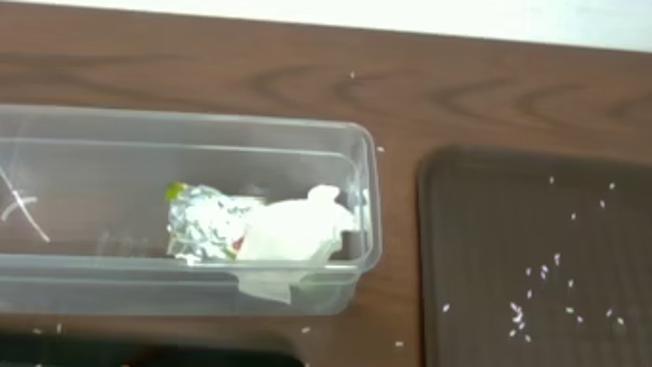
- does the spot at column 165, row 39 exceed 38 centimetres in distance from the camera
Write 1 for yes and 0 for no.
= 1
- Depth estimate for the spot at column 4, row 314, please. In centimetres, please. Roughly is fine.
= 48
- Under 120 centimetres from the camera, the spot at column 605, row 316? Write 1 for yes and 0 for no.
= 1
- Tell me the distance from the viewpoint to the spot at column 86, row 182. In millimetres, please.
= 542
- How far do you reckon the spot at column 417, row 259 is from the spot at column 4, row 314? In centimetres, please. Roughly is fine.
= 33
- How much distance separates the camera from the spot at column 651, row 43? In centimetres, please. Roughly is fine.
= 73
